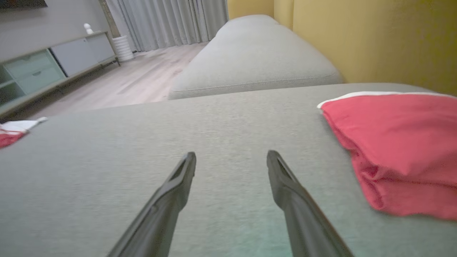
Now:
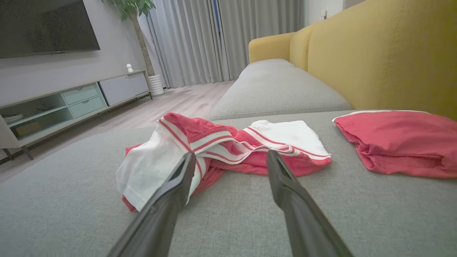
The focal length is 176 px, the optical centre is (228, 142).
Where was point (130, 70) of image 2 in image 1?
[89, 32]
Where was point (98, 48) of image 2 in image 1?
[44, 5]
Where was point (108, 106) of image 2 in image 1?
[67, 77]
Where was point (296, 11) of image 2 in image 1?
out of view
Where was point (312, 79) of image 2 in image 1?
[297, 40]
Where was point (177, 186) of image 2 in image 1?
on the gripper
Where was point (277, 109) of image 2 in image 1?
[252, 82]
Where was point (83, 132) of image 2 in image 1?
[41, 110]
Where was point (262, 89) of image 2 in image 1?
[236, 54]
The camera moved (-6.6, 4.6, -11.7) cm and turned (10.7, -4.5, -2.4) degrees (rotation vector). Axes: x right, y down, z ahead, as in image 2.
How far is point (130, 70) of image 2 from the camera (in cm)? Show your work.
In image 1: (89, 32)
Lens distortion: too large to triangulate
Estimated depth ≈ 288.9 cm
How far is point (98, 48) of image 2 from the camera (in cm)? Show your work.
In image 1: (44, 5)
Lens distortion: too large to triangulate
Estimated depth ≈ 238.9 cm
